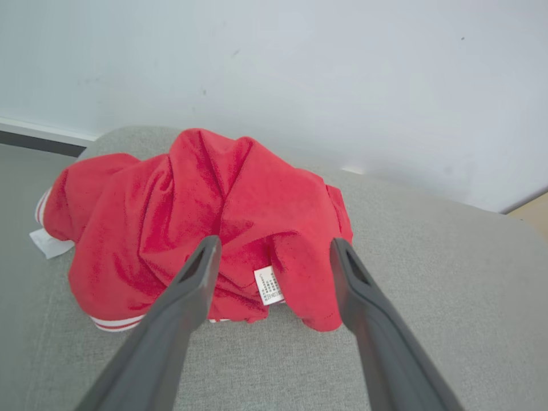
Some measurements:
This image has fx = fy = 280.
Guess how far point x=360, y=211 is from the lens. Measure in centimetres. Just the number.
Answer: 36.1
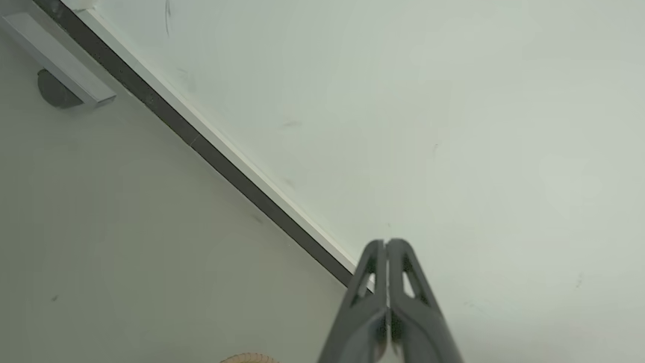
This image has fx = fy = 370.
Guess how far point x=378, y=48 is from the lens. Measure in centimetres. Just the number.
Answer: 59.5
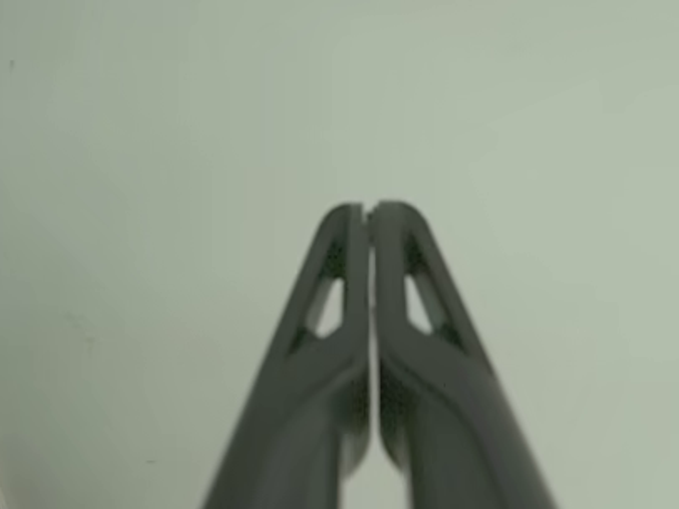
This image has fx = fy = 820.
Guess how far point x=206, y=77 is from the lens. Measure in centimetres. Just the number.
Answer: 65.6
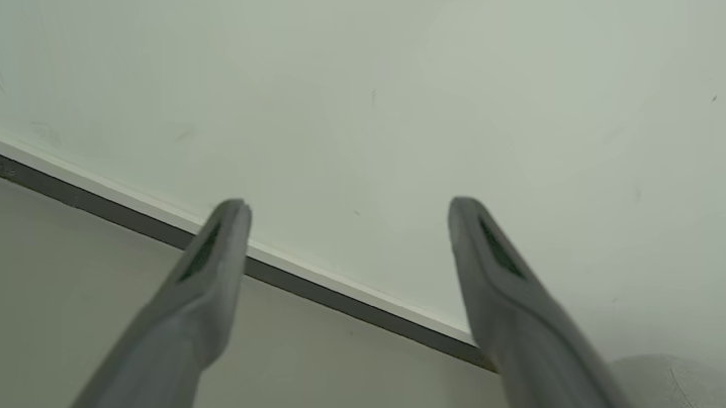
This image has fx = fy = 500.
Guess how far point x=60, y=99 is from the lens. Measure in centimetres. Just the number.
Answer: 62.9
